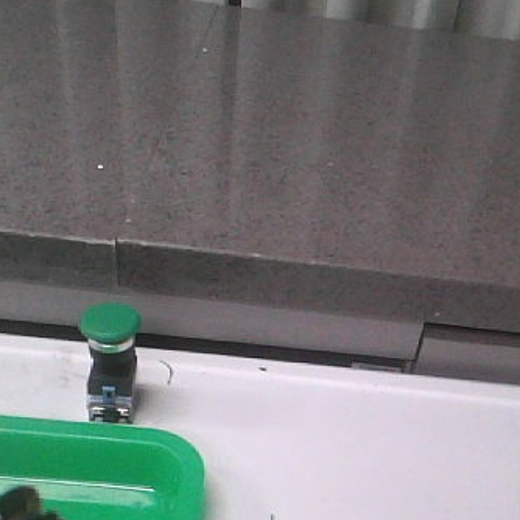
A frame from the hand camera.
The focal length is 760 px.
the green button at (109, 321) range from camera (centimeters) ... 48.2
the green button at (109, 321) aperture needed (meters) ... 0.036
